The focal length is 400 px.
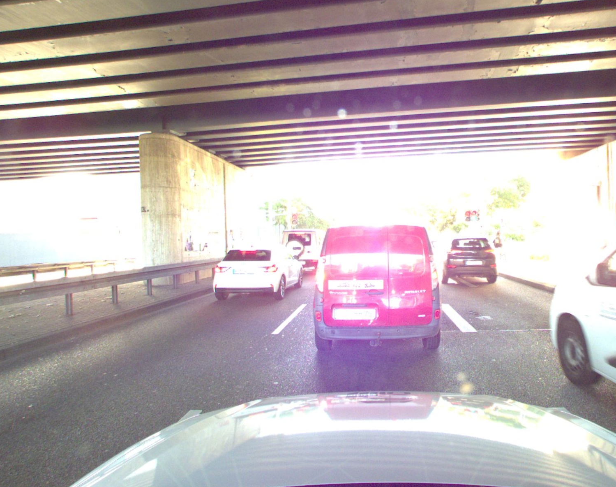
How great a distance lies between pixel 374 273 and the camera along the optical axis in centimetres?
511

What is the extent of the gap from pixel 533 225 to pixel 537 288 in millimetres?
58436

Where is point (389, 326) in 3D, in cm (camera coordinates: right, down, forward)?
(110, 106, 510)

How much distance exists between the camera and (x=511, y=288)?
35.6ft

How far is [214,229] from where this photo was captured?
16.4m

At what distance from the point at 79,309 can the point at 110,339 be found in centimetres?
263

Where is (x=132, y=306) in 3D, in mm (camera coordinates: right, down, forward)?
(-3677, 1332, 9398)

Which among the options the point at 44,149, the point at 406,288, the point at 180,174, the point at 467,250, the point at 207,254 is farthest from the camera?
the point at 44,149

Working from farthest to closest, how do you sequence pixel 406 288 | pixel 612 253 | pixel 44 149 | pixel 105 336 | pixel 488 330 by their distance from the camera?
pixel 44 149 → pixel 105 336 → pixel 488 330 → pixel 406 288 → pixel 612 253

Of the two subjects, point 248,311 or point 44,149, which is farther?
point 44,149

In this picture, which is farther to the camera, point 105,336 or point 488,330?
point 105,336

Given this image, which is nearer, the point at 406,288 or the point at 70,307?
the point at 406,288

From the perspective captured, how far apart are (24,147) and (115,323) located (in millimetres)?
12590

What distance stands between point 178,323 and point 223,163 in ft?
35.2

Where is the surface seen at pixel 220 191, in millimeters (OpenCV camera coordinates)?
(-3365, -2085, 17123)

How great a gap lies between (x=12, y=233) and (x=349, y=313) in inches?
1390

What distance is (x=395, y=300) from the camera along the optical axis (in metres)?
5.07

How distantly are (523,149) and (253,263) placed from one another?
13.5 meters

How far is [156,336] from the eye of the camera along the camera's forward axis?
700 cm

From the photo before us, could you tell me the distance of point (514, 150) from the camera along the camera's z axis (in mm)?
16702

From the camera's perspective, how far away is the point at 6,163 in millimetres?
20164

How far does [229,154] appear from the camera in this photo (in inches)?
698

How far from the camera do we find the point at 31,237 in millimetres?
34562
